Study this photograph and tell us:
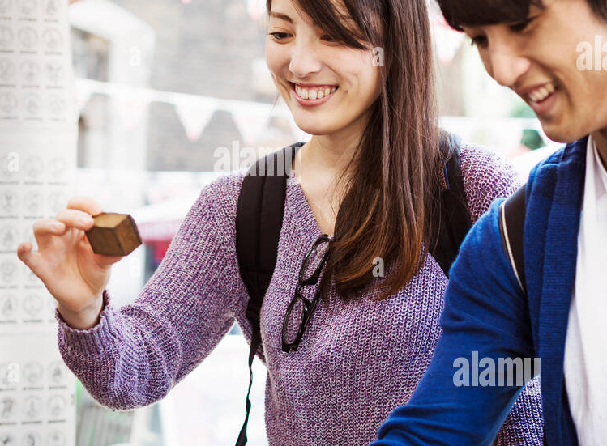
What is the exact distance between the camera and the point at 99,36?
7.35 meters

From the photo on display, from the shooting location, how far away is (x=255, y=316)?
1.57 meters

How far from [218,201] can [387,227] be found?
334 mm

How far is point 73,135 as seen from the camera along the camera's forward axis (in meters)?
2.50

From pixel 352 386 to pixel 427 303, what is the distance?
17 cm

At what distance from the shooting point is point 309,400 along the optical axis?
4.65 feet

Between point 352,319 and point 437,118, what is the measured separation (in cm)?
40

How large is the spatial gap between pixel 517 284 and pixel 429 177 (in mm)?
381

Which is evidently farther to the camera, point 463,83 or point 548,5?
point 463,83

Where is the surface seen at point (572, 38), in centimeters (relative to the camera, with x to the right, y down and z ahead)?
(29, -20, 97)

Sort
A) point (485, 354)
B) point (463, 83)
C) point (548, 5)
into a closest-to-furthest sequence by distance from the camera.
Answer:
point (548, 5) → point (485, 354) → point (463, 83)

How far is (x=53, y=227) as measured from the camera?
130cm

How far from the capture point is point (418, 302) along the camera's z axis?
4.55 ft

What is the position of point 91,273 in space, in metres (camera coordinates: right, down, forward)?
(-0.32, 0.08, 1.34)

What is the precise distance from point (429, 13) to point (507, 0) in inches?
23.7

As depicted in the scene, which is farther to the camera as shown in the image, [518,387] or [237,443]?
[237,443]

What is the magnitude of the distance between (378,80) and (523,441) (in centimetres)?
62

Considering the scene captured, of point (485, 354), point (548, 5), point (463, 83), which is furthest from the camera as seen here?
point (463, 83)

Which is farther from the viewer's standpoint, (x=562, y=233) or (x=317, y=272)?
(x=317, y=272)

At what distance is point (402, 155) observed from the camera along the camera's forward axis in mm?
1480

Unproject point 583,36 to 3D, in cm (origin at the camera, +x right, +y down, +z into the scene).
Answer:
(30, -20, 97)

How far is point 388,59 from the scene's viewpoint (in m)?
1.50

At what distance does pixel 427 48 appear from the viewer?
60.7 inches
